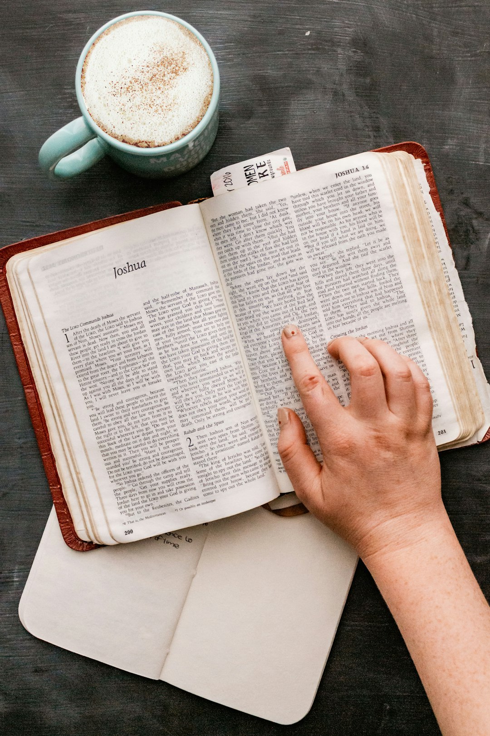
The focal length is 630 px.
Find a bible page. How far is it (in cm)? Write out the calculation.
Location: (149, 376)
Edge pixels: (108, 229), (190, 523)
Size in pixels = √((190 - 108)² + (523 - 229)²) = 305 px
Real size ≈ 21.7 cm
Distance from the camera = focal length × real size / size in pixels = 630 × 21.7 / 305 = 44.8 cm
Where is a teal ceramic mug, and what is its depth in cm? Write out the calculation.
Location: (130, 157)
Edge pixels: (39, 160), (217, 104)
Size in pixels = √((217 - 39)² + (160 - 104)²) = 187 px
Real size ≈ 11.7 cm
Distance from the camera = focal length × real size / size in pixels = 630 × 11.7 / 187 = 39.4 cm
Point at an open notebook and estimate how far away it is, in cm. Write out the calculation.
Location: (201, 608)
Edge pixels: (22, 596), (339, 617)
Size in pixels = √((339 - 22)² + (617 - 596)²) = 318 px
Real size ≈ 23.8 cm
Distance from the camera = focal length × real size / size in pixels = 630 × 23.8 / 318 = 47.2 cm
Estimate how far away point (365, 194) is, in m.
0.446
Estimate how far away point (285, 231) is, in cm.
44.6
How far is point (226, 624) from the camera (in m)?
0.472
